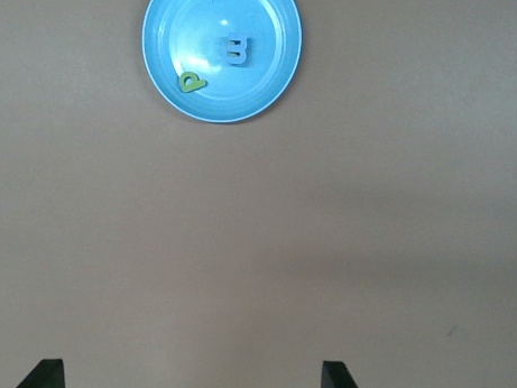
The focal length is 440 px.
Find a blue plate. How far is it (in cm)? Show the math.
Position in the image: (222, 25)
Edges: (142, 38), (301, 38)
Apparent size = 301 - 142 = 159 px
Physical size: about 19.8 cm
Distance = focal length * physical size / apparent size = 440 * 19.8 / 159 = 54.8 cm
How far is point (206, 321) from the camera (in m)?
0.648
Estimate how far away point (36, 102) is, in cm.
59.1
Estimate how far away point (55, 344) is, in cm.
67.1
